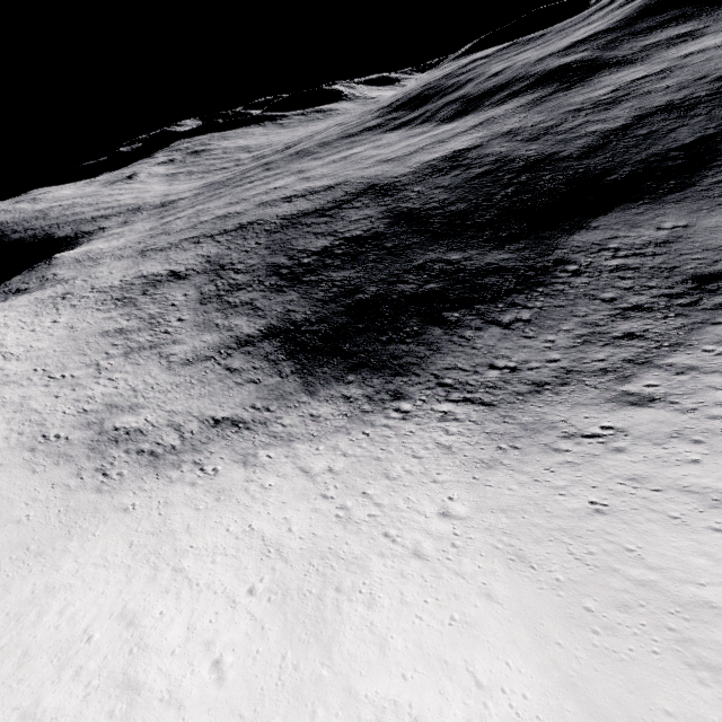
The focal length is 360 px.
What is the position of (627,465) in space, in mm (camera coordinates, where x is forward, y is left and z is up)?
(19531, -14435, -5646)

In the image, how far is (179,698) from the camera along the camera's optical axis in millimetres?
13508

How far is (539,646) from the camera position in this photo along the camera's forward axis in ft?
42.3

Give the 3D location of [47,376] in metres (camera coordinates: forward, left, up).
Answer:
(41.50, 35.99, -1.75)

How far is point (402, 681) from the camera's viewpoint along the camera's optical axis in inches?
498

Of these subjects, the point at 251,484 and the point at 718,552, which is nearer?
the point at 718,552

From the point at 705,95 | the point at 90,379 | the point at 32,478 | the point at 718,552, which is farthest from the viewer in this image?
the point at 705,95

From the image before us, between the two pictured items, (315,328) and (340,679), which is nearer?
(340,679)

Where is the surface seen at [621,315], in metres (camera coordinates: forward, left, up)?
(29.62, -21.34, 3.75)

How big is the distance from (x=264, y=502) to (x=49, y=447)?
883 inches

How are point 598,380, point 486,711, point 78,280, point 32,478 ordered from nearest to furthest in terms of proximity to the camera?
point 486,711 → point 598,380 → point 32,478 → point 78,280

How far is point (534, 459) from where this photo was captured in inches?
885

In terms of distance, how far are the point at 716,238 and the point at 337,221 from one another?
52.2 m

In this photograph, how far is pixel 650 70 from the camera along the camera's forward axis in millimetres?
67938

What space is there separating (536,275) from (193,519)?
3884 centimetres

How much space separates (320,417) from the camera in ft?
112

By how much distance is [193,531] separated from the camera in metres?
23.9

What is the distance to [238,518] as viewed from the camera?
2434 centimetres

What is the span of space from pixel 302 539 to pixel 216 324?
3598cm

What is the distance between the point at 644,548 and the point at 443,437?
13.4 m

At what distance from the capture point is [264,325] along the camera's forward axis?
47.4 meters

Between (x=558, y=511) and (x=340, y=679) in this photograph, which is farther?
(x=558, y=511)

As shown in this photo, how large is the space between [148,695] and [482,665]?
12686mm
